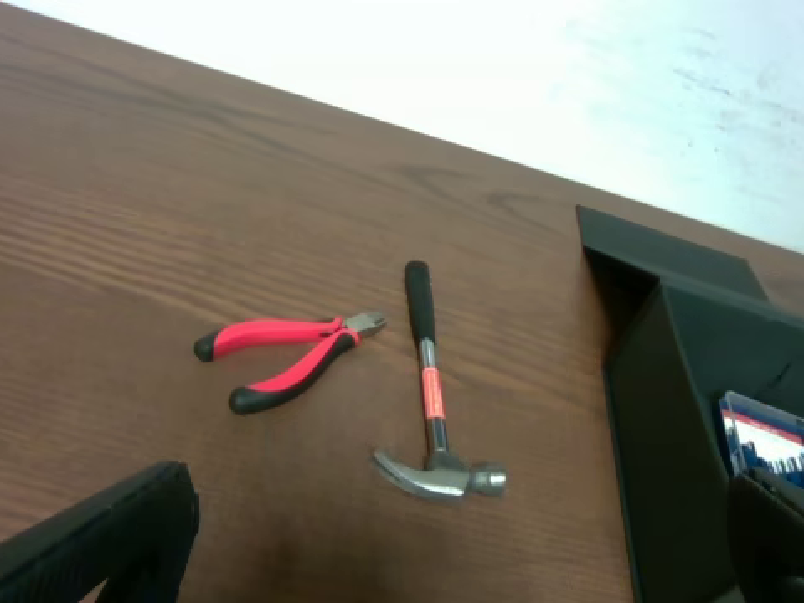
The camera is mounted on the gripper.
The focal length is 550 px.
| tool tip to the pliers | 23.3 cm |
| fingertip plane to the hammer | 12.8 cm |
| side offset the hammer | left by 0.9 cm |
